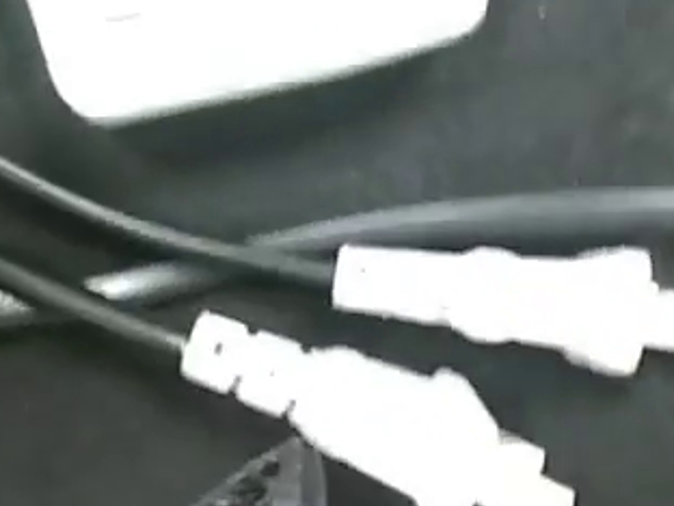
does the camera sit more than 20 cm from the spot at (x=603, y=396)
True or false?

false

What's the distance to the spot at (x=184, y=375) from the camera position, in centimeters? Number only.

13

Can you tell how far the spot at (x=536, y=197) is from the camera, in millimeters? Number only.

138

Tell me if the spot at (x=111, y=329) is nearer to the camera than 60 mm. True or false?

false

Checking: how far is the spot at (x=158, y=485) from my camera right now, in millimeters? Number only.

136

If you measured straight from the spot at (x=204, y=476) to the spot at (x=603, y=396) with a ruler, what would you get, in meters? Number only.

0.06

